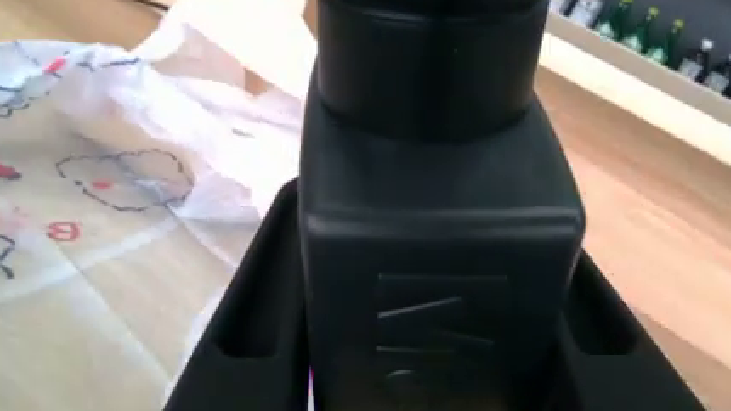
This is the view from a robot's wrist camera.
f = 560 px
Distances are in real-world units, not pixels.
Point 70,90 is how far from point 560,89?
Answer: 346 mm
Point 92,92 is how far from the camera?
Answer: 340 mm
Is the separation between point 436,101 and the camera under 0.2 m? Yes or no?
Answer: yes
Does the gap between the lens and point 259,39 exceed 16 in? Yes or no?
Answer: no
